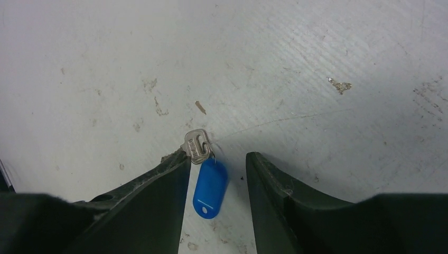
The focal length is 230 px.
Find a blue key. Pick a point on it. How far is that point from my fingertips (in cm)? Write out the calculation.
Where the fingertips would meet: at (217, 154), depth ≈ 14.9 cm
Blue key: at (212, 179), depth ≈ 16.5 cm
Ahead = object depth − fingertip depth = 16.5 − 14.9 = 1.6 cm
Right of the fingertips ≈ -0.4 cm
Down from the fingertips ≈ 2.0 cm
Distance = √(ahead² + right² + down²) = √(1.6² + (-0.4)² + 2.0²) = 2.6 cm
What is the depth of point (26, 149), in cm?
32.3
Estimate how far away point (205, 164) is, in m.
0.17
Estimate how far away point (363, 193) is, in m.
0.12
